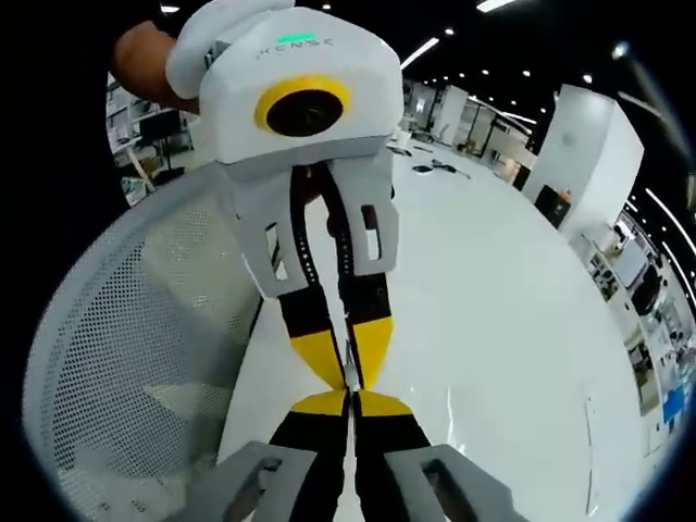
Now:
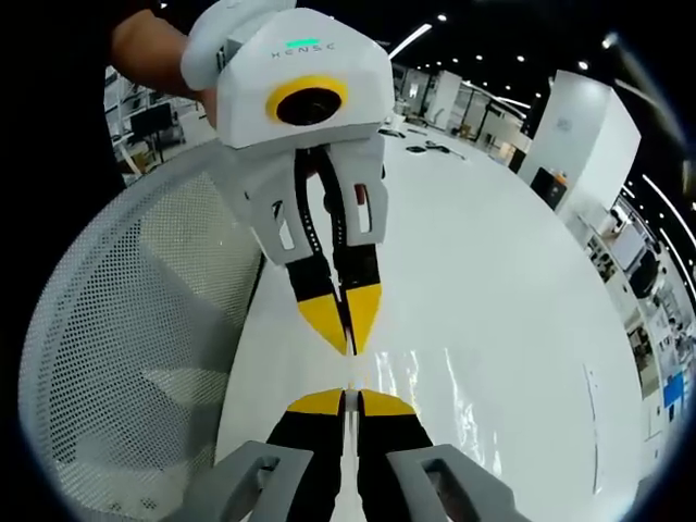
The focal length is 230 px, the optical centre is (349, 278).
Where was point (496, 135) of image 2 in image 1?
[501, 151]
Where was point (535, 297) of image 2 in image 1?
[535, 320]
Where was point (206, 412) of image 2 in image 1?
[207, 425]
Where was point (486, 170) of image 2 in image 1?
[492, 189]
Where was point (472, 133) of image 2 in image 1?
[478, 149]
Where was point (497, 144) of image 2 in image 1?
[502, 159]
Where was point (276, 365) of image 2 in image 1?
[277, 387]
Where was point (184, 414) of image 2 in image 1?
[185, 426]
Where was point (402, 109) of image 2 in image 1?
[409, 124]
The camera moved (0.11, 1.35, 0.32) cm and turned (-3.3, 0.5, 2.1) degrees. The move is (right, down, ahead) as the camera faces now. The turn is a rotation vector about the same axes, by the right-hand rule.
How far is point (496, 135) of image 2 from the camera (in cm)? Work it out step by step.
Match in image 1: (501, 151)
Lens distortion: too large to triangulate
Depth by eye ≈ 393.9 cm
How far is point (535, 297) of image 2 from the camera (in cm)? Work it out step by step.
Match in image 1: (535, 320)
Lens distortion: too large to triangulate
Depth by eye ≈ 33.6 cm
